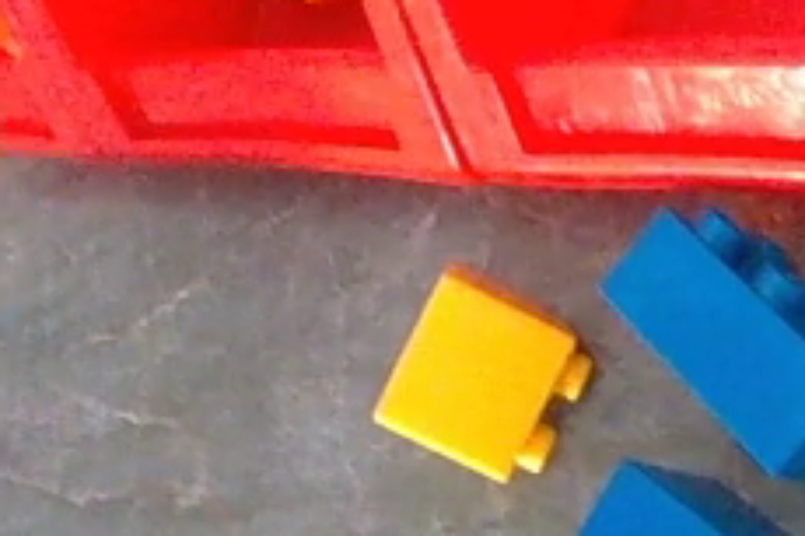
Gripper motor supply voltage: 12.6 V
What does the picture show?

A yellow toy brick and two blue blocks lie on a grey, veined surface beside a red plastic object.

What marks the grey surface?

Pale, irregular veins

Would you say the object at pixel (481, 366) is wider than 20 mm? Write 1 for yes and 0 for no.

1

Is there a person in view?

No

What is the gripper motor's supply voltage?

12.6 V

